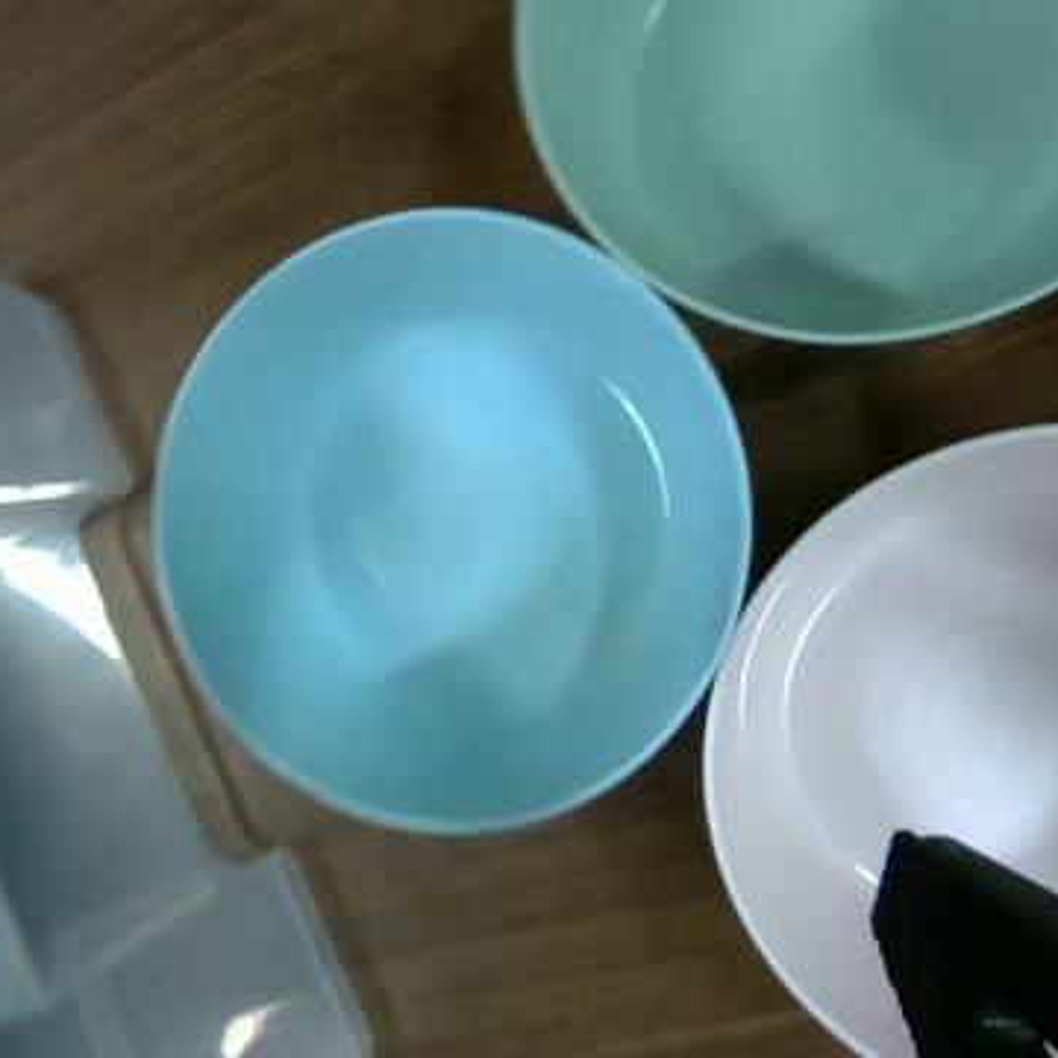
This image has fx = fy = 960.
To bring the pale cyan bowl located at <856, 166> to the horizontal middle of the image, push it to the left.
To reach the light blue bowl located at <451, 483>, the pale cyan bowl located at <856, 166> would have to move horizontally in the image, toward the left.
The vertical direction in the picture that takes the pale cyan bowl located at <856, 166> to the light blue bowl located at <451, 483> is down.
